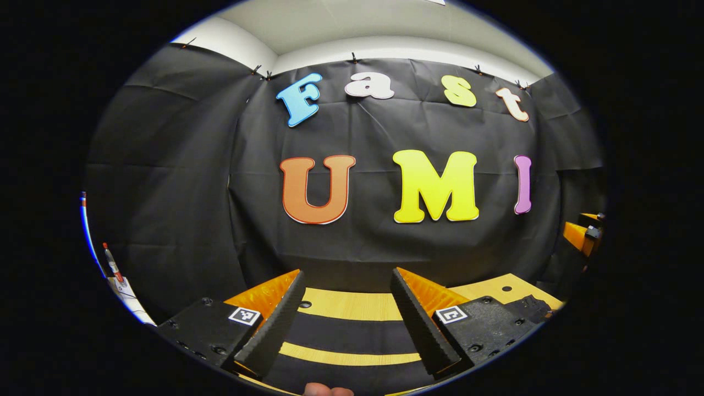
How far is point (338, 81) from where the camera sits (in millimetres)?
668

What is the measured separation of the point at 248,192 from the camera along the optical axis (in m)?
0.65

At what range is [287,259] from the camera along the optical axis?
2.130ft

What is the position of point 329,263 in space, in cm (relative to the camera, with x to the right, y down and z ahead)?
(-7.8, 25.9, 62.3)

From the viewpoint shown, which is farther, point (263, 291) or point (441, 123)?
point (441, 123)

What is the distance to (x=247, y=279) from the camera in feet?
2.14

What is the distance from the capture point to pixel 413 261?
58.6cm

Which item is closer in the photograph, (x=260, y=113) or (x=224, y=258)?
(x=224, y=258)

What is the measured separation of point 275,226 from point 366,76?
884 millimetres

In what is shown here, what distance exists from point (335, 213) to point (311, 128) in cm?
42.3

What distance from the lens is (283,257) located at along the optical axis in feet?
2.13

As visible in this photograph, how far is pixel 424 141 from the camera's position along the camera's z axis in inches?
23.28

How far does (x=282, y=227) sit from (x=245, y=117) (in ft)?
2.10

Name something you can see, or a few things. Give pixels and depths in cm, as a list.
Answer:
- tabletop [352,304]: 52.7 cm

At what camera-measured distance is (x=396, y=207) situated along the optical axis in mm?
601

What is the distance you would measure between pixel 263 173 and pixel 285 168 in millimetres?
106

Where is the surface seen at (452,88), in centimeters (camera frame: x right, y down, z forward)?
(50.6, -64.5, 58.3)

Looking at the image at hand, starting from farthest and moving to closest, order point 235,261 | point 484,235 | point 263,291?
point 235,261, point 484,235, point 263,291
